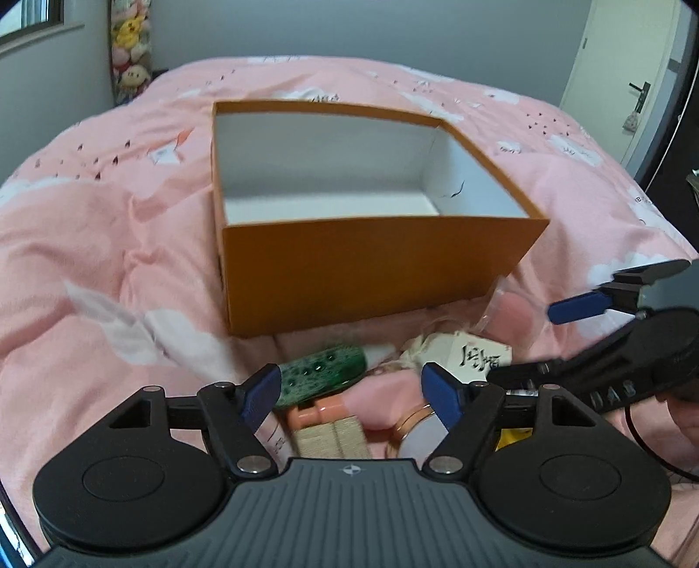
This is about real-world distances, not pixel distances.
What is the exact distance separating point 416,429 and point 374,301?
0.361 ft

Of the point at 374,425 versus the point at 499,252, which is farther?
the point at 499,252

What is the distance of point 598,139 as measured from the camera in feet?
5.469

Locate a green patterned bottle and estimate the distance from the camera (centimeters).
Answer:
[323, 372], 23.2 centimeters

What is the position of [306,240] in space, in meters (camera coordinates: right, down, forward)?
(-0.027, -0.030, 0.188)

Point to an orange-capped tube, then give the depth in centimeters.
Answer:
[323, 413], 22.0 centimeters

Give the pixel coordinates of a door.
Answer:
[612, 83]

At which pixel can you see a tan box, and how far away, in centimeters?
(331, 437), 18.6 centimeters

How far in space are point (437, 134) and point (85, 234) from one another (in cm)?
42.8

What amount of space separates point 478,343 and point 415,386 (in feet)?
0.252

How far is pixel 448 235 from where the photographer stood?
0.228m

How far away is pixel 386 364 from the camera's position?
26.9 centimetres

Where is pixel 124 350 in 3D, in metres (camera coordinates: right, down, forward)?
(-0.139, 0.036, 0.161)

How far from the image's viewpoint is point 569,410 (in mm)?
75

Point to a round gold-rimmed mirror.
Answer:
(419, 432)

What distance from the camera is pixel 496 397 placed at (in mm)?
87

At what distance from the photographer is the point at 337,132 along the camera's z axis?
0.353 metres

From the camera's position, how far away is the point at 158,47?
133.2 centimetres

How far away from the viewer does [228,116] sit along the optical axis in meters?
0.287

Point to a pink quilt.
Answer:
(109, 244)

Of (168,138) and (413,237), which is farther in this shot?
(168,138)

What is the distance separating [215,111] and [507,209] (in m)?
0.326

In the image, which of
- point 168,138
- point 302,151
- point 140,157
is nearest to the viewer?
point 302,151
